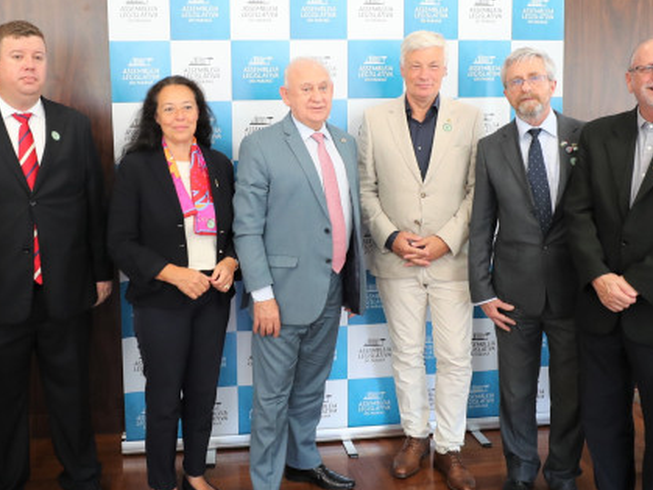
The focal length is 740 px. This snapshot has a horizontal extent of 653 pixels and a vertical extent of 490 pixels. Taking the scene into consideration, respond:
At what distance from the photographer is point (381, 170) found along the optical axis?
324cm

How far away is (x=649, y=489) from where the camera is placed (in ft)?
8.63

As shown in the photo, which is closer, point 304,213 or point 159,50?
point 304,213

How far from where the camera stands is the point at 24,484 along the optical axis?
9.19 ft

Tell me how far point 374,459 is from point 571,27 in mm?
2569

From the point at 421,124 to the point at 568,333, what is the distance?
3.44 feet

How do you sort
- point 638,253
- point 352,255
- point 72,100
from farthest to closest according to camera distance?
point 72,100, point 352,255, point 638,253

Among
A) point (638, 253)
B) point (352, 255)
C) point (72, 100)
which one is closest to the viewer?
point (638, 253)

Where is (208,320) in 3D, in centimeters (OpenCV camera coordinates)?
(-45, 29, 277)

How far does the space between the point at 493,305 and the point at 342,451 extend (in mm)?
1127

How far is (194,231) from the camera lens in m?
2.74

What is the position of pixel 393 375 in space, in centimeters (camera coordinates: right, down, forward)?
(32, 64, 363)

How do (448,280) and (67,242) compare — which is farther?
(448,280)

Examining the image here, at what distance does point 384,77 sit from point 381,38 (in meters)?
0.18

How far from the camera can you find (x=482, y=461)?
350cm

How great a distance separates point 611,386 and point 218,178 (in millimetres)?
1617

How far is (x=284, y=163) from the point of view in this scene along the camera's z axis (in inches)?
108

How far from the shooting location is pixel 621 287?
2497 millimetres

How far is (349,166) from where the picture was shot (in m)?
2.97

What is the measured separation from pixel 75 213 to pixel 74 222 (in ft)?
0.13

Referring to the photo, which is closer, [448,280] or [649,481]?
[649,481]

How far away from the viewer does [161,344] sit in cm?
268

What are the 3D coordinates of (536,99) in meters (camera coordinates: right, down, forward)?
(0.79, -0.55, 2.93)
